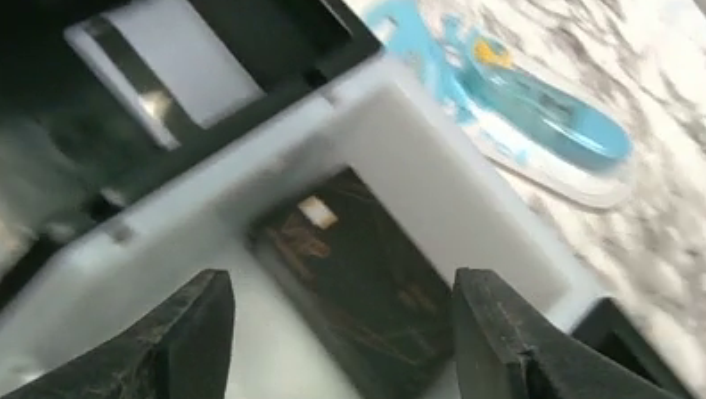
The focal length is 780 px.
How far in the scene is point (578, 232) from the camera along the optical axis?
0.386m

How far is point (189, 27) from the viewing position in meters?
0.347

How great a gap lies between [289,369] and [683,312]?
0.209 meters

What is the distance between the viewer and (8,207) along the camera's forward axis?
29.8 cm

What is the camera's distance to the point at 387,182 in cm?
31.4

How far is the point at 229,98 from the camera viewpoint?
0.340 metres

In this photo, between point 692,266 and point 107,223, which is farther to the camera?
point 692,266

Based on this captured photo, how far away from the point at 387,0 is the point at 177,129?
0.469ft

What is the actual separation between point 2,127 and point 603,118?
0.283 meters

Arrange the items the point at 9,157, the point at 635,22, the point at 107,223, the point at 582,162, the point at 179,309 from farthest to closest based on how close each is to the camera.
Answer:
1. the point at 635,22
2. the point at 582,162
3. the point at 9,157
4. the point at 107,223
5. the point at 179,309

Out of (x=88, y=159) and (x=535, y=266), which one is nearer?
(x=535, y=266)

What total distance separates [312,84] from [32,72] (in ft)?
0.421

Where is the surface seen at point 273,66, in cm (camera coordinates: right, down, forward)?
(-3.4, -5.7, 33.2)

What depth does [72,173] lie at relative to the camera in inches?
12.21

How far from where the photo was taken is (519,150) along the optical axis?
15.39 inches

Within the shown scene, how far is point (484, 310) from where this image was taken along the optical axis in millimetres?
118

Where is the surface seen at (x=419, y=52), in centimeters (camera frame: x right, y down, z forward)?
(3.5, -7.6, 39.7)

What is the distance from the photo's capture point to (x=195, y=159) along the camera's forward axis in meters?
0.246

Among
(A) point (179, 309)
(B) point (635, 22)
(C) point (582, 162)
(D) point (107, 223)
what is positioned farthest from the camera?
(B) point (635, 22)

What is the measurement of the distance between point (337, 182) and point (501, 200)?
0.245 feet

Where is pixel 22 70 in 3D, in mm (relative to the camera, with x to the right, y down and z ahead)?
(-136, -53, 321)

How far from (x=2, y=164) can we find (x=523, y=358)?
0.859 ft

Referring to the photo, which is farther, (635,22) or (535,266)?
(635,22)
